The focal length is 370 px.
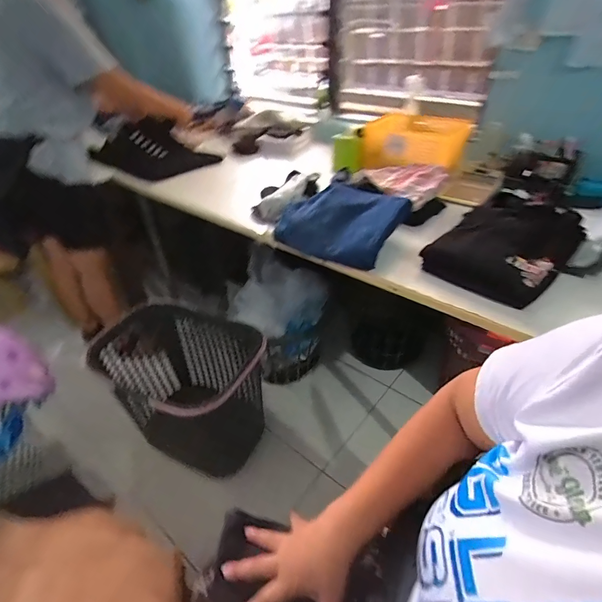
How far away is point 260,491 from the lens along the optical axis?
103.9 centimetres

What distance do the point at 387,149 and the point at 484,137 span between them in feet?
1.014

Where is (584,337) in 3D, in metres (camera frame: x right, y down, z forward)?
(0.208, 0.027, 0.269)

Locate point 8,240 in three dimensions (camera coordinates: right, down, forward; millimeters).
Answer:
(-1036, -215, 1297)

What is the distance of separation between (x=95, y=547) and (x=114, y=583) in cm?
6.2

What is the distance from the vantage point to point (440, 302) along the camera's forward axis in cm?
62.1

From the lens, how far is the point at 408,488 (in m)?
0.436

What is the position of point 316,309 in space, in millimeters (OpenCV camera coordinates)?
(50, 26, 1200)

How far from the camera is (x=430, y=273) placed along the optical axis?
0.675 m

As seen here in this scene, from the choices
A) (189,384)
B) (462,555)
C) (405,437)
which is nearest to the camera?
(462,555)

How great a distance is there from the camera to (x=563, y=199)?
2.883 feet

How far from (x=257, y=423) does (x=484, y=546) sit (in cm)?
98.0

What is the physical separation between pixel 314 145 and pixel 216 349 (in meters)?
0.796

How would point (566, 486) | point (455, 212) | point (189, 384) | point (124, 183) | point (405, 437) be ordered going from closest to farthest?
point (566, 486) < point (405, 437) < point (455, 212) < point (124, 183) < point (189, 384)

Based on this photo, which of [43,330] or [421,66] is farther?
[43,330]

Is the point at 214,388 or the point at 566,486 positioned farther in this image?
the point at 214,388

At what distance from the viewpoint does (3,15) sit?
2.857 feet

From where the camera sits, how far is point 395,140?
3.158 ft

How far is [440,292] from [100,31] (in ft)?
6.916

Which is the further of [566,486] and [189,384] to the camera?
[189,384]

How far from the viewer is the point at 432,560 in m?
0.269

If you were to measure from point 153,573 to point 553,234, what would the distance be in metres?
0.897

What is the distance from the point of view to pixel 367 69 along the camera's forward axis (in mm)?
1324
